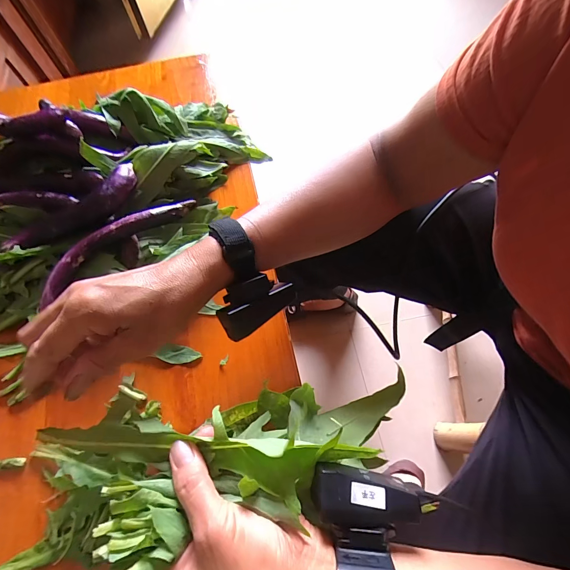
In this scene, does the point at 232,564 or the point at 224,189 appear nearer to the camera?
the point at 232,564

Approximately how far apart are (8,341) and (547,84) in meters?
0.536

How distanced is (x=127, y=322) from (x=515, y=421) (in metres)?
0.402

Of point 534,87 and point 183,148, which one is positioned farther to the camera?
point 183,148

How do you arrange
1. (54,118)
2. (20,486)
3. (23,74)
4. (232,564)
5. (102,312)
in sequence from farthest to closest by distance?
1. (23,74)
2. (54,118)
3. (20,486)
4. (102,312)
5. (232,564)

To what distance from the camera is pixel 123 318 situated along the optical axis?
0.215 meters

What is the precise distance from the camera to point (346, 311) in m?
0.798

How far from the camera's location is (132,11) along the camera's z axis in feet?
3.090

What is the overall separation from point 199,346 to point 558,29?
14.15 inches

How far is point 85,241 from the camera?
1.125 ft

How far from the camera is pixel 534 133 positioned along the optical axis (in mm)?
197

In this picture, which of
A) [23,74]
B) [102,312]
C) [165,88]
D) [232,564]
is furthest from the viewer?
[23,74]

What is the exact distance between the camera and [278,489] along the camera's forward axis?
0.683 feet

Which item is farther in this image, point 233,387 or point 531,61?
point 233,387

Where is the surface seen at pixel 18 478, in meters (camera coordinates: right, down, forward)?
(-0.261, 0.190, 0.300)

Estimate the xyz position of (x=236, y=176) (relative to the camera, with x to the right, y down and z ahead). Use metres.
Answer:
(-0.069, -0.152, 0.440)

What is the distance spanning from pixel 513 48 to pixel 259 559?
0.330m

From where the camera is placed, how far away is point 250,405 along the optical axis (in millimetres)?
318

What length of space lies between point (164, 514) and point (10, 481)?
226mm

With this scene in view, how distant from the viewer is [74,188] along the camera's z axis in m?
0.371

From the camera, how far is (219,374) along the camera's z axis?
34.0 centimetres

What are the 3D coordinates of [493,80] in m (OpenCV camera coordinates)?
(0.132, -0.129, 0.201)

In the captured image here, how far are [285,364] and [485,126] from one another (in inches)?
10.68
